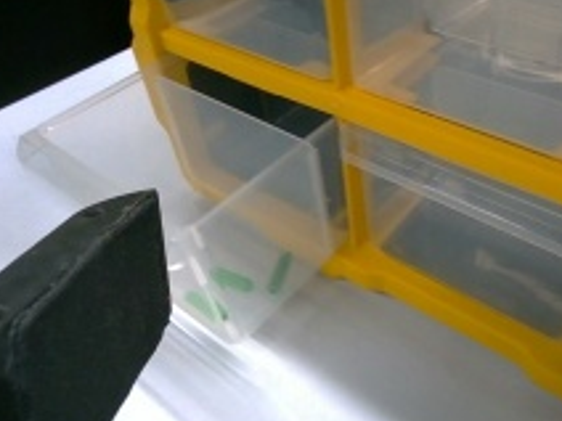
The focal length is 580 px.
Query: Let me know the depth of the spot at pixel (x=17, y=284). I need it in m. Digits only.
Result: 0.074
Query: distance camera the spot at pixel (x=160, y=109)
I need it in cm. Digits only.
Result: 32.8
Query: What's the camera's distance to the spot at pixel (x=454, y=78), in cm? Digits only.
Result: 19.8
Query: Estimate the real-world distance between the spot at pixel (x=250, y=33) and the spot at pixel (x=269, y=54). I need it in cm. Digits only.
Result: 1.3
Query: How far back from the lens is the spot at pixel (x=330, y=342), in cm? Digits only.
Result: 29.1
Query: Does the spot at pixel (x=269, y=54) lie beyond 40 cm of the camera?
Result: No.
